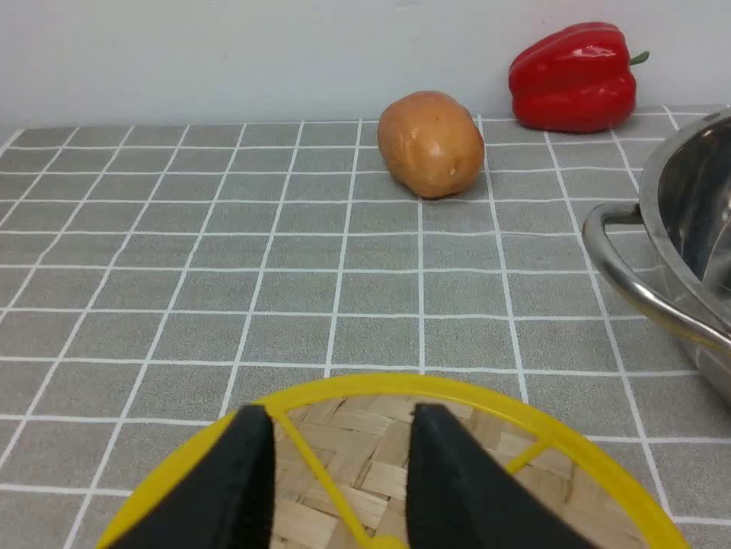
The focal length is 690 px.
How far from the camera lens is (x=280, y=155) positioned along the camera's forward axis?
0.463 meters

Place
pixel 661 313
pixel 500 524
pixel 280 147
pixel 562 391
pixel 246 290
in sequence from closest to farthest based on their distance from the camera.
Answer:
1. pixel 500 524
2. pixel 661 313
3. pixel 562 391
4. pixel 246 290
5. pixel 280 147

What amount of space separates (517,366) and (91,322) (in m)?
0.210

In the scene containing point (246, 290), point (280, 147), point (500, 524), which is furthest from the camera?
point (280, 147)

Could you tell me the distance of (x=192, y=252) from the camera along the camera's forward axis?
385 millimetres

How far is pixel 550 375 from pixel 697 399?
0.191ft

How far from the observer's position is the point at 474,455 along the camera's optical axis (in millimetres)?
97

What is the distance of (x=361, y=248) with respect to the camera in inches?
15.06

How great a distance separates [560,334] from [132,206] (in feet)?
0.869

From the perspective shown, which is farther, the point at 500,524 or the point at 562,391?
the point at 562,391

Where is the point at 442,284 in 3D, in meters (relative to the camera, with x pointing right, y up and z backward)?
(0.039, -0.005, -0.358)

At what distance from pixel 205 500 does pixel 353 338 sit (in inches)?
9.73

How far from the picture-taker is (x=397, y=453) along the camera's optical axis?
270 millimetres

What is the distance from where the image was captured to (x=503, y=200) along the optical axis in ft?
1.353

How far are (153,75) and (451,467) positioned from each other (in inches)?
18.10

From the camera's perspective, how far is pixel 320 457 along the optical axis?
271mm

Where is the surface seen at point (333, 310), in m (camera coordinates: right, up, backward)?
(-0.016, -0.018, -0.344)

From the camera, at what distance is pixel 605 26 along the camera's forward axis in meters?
0.456

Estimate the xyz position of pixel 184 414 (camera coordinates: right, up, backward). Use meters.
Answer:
(-0.079, -0.061, -0.296)

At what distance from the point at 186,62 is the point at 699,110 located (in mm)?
356

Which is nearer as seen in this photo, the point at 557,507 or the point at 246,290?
the point at 557,507

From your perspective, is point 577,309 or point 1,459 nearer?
point 1,459

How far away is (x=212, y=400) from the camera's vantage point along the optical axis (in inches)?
11.87
